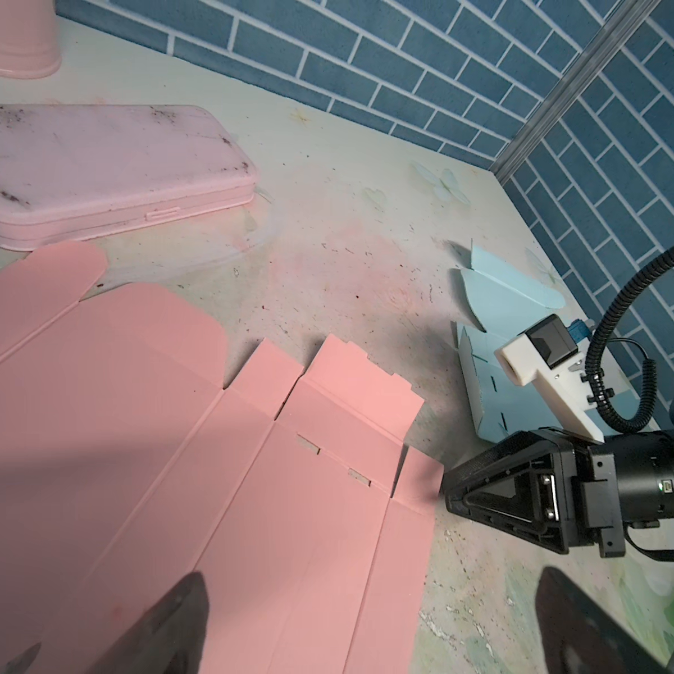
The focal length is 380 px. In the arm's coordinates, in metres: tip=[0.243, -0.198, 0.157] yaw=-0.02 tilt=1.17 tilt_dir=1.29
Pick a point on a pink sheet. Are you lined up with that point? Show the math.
Pink sheet: pixel (59, 467)
Going straight down, the gripper lands at: (218, 631)
Offset right in the picture ≈ -0.095 m
Offset up in the picture ≈ 0.065 m
Picture right, in the arm's axes = (cos(yaw), sin(yaw)) = (cos(-0.02), sin(-0.02)) = (1.000, -0.020)
Picture up, in the arm's axes = (-sin(yaw), cos(yaw)) = (0.020, 1.000)
Move = offset right × picture right + offset up × picture up = -0.095 × (1.000, -0.020) + 0.065 × (0.020, 1.000) = (-0.094, 0.067) m
New position = tip + move = (0.243, -0.198) + (-0.094, 0.067) = (0.149, -0.131) m
Distance to move = √((-0.094)² + 0.067²) = 0.115 m
Lined up (within 0.02 m)? 0.115 ≥ 0.02, so no
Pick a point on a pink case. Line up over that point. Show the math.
Pink case: pixel (52, 174)
Going straight down, the gripper lands at: (218, 631)
Offset right in the picture ≈ -0.160 m
Offset up in the picture ≈ 0.224 m
Picture right, in the arm's axes = (cos(yaw), sin(yaw)) = (cos(-0.02), sin(-0.02)) = (1.000, -0.020)
Picture up, in the arm's axes = (-sin(yaw), cos(yaw)) = (0.020, 1.000)
Move = offset right × picture right + offset up × picture up = -0.160 × (1.000, -0.020) + 0.224 × (0.020, 1.000) = (-0.156, 0.227) m
New position = tip + move = (0.243, -0.198) + (-0.156, 0.227) = (0.087, 0.029) m
Distance to move = √((-0.156)² + 0.227²) = 0.275 m
Already lined up (within 0.02 m)? 0.275 ≥ 0.02, so no
